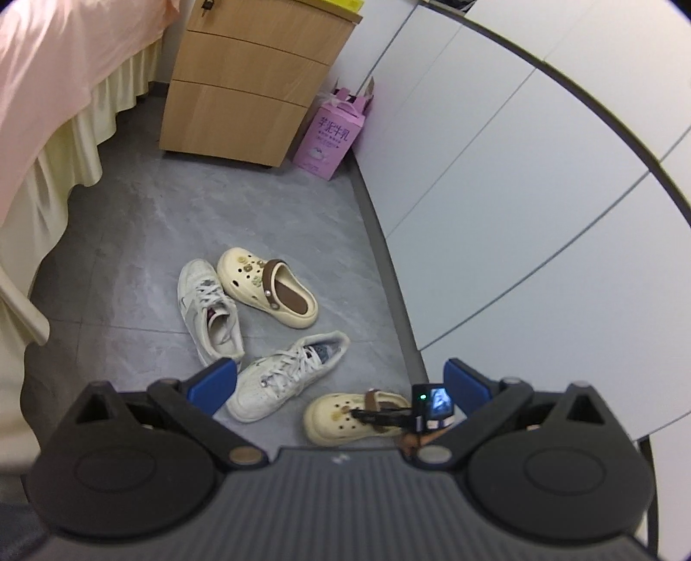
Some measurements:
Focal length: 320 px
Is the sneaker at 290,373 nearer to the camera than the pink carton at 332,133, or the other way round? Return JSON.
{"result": "sneaker"}
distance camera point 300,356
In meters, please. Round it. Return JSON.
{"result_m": 0.59}
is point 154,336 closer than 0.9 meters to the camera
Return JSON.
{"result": true}
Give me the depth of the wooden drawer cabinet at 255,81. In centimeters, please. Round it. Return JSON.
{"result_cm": 69}
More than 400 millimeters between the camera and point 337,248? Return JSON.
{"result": true}
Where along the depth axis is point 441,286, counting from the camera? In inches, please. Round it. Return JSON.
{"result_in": 28}
